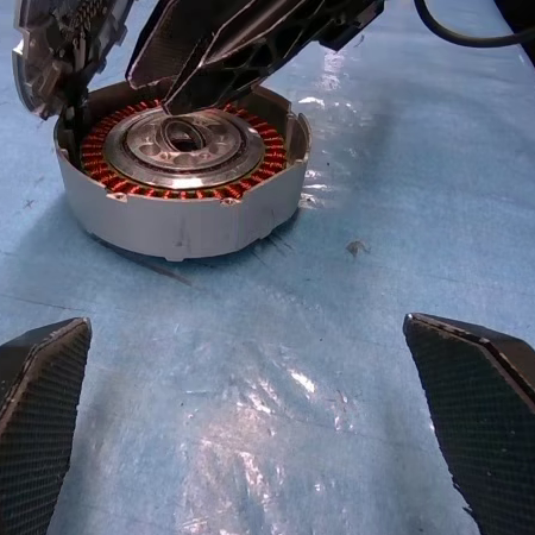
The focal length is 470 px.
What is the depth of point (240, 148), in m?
0.17
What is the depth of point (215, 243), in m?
0.15
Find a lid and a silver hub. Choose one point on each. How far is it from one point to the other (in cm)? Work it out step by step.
Lid: at (69, 35), depth ≈ 15.2 cm
Silver hub: at (203, 149), depth ≈ 17.0 cm
Gap in the image plane ≈ 5.5 cm
Depth gap = 17.0 − 15.2 = 1.8 cm
Distance = √(gap in the image plane² + depth gap²) = √(5.5² + 1.8²) = 5.8 cm
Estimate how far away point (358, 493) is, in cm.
11.4
